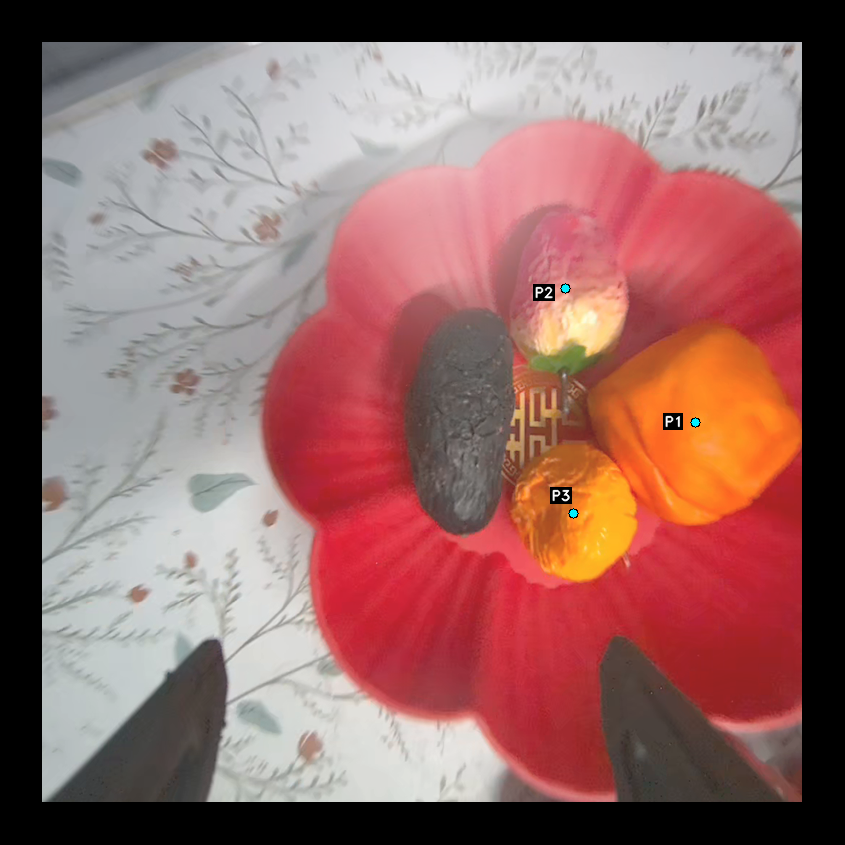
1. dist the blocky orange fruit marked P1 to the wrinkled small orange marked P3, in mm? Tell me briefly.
About 55 mm apart.
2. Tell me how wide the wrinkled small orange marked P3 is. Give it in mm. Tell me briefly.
Probably around 49 mm.
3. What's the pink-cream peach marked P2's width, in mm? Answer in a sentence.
I'd put it at 49 mm.
